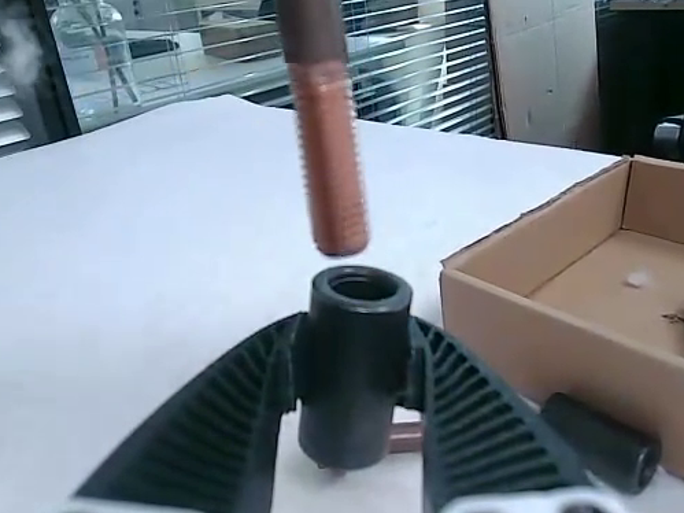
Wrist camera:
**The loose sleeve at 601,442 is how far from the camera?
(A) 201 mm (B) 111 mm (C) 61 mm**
(A)

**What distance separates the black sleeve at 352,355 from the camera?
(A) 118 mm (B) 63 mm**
(A)

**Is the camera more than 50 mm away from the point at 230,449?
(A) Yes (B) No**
(A)

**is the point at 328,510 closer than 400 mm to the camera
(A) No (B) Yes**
(B)

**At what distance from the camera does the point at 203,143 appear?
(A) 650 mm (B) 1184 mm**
(A)

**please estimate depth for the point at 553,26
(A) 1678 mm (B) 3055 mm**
(A)

